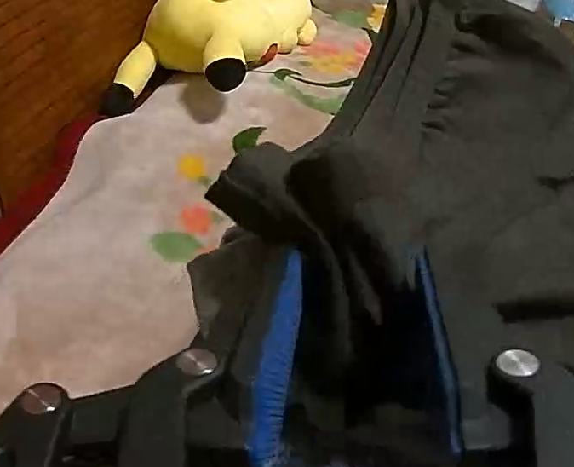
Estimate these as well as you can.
**What is the distance between the camera and the point near (x=500, y=161)?**
7.9 inches

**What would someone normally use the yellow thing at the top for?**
It looks like a soft toy, which is normally used for playing or cuddling.

**need distance the spot at pixel (x=156, y=82) to the point near (x=500, y=161)**
30.4 inches

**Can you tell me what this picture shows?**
A gripper with black and blue parts is over a crumpled dark grey cloth on a patterned bedspread or sheet, with a yellow plush toy lying near a wooden surface.

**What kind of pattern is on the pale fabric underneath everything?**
Colourful flowers and green leaves

**is the camera less than 20 inches away from the spot at pixel (x=94, y=113)**
no

